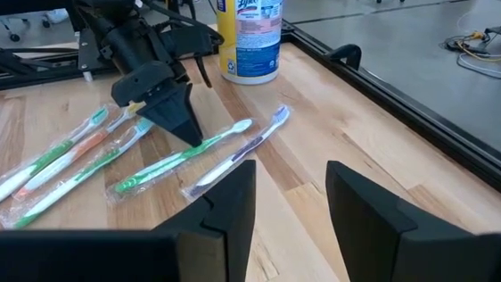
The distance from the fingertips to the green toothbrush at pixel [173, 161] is 10.7 inches.
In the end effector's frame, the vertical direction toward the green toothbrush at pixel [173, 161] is down.
